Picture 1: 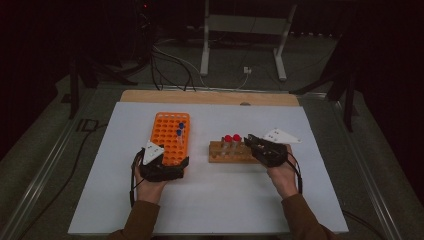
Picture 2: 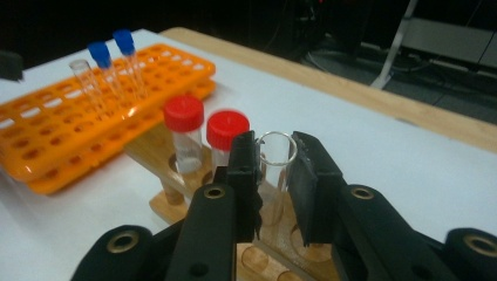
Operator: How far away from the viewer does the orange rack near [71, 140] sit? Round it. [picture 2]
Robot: about 23 centimeters
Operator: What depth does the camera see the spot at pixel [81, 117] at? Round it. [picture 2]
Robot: about 26 centimeters
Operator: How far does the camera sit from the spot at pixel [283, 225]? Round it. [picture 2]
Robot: about 12 centimeters
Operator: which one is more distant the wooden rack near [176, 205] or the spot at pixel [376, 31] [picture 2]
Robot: the spot at pixel [376, 31]
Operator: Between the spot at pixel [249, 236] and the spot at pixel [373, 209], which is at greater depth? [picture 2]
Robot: the spot at pixel [249, 236]
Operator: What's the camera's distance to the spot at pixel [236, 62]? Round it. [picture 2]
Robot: about 45 centimeters
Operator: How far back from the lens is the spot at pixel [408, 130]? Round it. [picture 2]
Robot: about 32 centimeters
